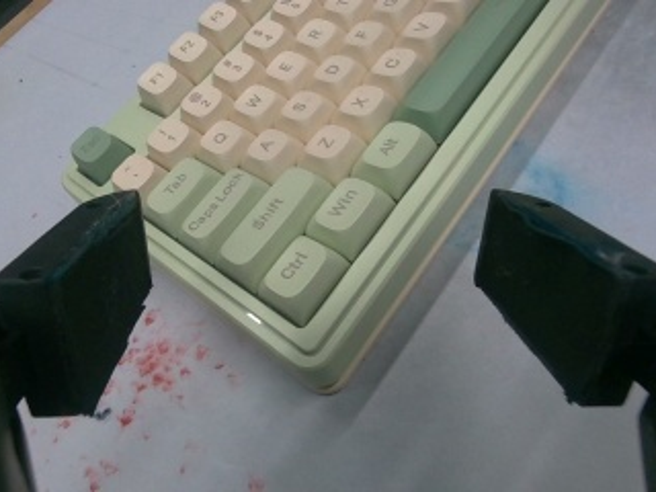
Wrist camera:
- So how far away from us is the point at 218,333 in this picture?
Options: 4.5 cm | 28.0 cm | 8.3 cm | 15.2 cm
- 15.2 cm
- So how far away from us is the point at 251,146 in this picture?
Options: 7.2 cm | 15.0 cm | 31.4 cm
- 15.0 cm
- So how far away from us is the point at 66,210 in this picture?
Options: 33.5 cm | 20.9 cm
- 20.9 cm
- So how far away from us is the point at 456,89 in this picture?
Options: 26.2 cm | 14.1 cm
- 14.1 cm
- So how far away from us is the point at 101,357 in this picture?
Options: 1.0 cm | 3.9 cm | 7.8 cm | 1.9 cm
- 7.8 cm
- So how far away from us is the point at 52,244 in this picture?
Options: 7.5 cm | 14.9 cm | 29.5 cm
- 7.5 cm
